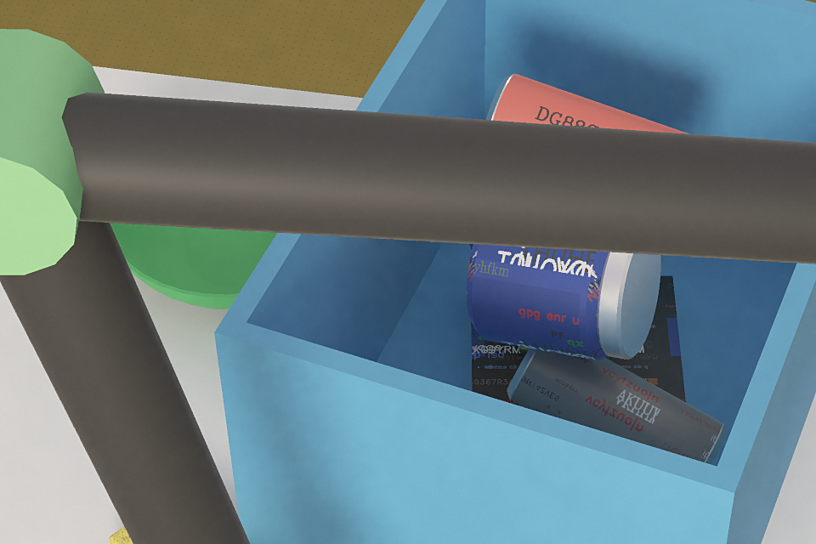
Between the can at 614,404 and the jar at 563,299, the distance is 0.10 m.
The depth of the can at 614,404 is 1.28 m.
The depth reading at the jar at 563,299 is 1.22 m.
